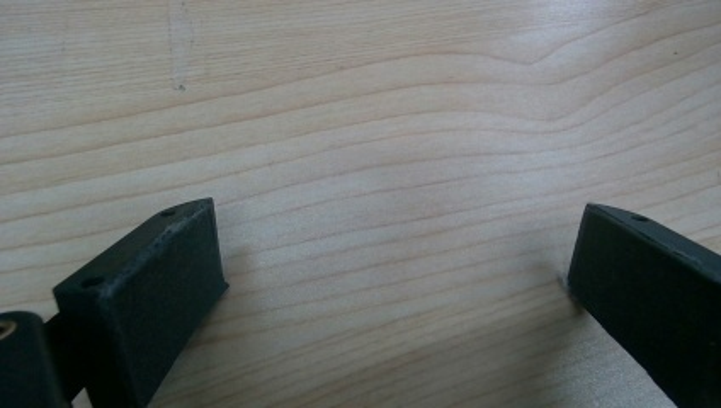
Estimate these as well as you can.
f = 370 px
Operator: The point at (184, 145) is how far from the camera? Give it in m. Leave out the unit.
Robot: 0.112
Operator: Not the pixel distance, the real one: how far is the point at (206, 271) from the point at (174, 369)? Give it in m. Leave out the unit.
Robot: 0.029
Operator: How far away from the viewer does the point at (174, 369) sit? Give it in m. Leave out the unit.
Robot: 0.087
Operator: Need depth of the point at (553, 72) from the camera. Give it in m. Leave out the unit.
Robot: 0.127
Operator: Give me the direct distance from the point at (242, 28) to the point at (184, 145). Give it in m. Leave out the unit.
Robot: 0.053
